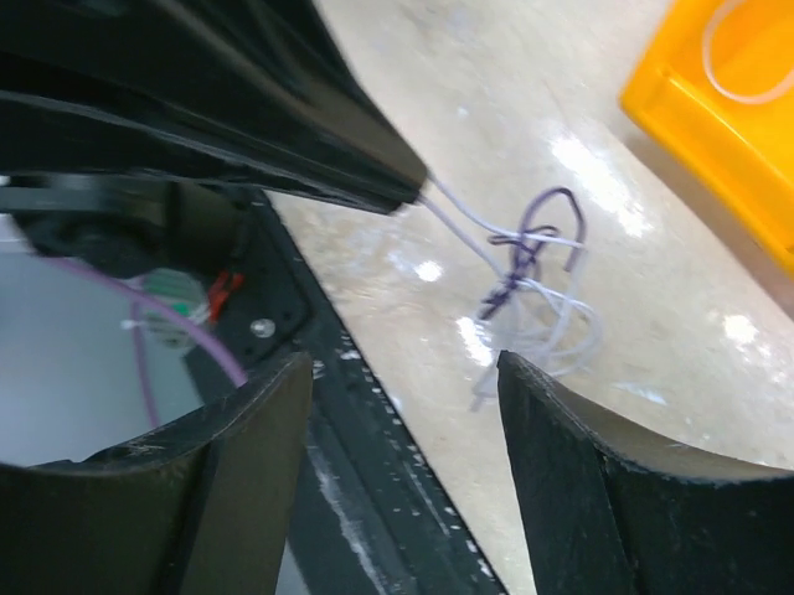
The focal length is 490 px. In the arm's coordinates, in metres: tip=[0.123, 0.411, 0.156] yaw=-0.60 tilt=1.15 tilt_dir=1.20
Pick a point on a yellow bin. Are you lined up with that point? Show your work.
Yellow bin: pixel (732, 139)
Where the gripper would land if lowered straight down: (517, 385)
Error right in the picture: about 0.107 m
Error up in the picture: about 0.096 m
Picture right, in the arm's axes = (cos(yaw), sin(yaw)) = (cos(-0.60), sin(-0.60)) = (0.825, -0.565)
Picture up, in the arm's axes = (-sin(yaw), cos(yaw)) = (0.565, 0.825)
Move = error right * picture right + error up * picture up = 0.107 * (0.825, -0.565) + 0.096 * (0.565, 0.825) = (0.143, 0.019) m
Goal = tip + move = (0.123, 0.411) + (0.143, 0.019) = (0.266, 0.430) m
Length of the move = sqrt(0.143^2 + 0.019^2) = 0.144 m
Lined up (within 0.02 m)? 0.144 >= 0.02, so no
